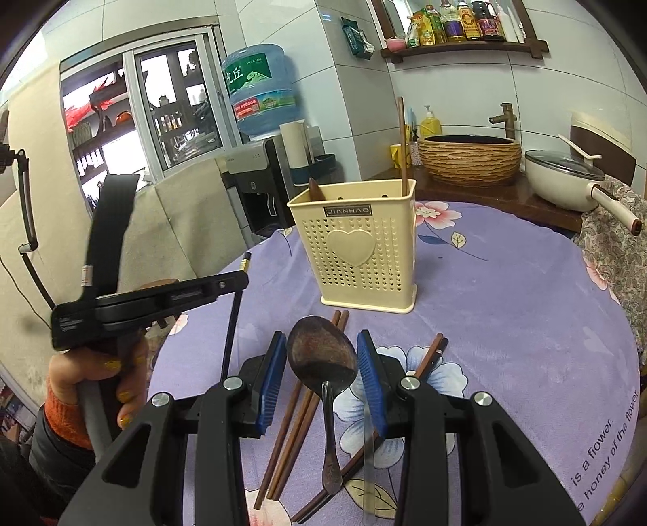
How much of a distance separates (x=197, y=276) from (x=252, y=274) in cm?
69.4

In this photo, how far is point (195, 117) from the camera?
35.35 inches

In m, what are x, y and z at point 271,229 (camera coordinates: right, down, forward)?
(-0.236, -0.205, 1.120)

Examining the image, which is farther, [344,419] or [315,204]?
[315,204]

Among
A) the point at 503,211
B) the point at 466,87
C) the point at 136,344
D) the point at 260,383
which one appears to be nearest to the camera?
the point at 260,383

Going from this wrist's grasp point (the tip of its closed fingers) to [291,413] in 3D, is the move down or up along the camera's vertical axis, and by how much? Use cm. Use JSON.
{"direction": "down", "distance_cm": 10.5}

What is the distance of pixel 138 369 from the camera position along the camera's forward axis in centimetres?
12.9

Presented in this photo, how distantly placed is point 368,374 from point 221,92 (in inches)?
50.05

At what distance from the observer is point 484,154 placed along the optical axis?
525 mm

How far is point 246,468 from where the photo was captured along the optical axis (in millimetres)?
174

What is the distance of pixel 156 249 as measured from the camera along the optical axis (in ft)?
2.802

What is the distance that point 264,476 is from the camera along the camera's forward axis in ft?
0.542

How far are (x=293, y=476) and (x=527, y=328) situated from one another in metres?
0.294

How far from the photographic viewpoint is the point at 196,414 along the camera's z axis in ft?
0.203

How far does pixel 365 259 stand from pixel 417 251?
0.176 metres

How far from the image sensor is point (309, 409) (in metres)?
0.222

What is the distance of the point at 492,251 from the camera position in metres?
0.352

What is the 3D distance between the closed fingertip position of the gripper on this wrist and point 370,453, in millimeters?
129

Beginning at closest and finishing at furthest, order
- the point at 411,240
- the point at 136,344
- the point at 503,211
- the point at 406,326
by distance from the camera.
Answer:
1. the point at 136,344
2. the point at 411,240
3. the point at 406,326
4. the point at 503,211

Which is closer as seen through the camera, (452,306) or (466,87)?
(452,306)

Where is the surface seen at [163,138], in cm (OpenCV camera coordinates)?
(-72.2, -61.0, 82.6)

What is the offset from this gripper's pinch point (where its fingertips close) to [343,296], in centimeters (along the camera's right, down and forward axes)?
(2.7, -0.5, 20.5)

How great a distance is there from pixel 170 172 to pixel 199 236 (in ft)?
1.056

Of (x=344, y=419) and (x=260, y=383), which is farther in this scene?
(x=344, y=419)

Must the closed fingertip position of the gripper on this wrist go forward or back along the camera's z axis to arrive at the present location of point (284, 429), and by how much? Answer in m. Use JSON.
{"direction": "forward", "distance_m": 0.077}

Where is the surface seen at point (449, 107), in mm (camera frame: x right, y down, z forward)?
(550, -723, 801)

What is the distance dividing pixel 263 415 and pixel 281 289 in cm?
34.6
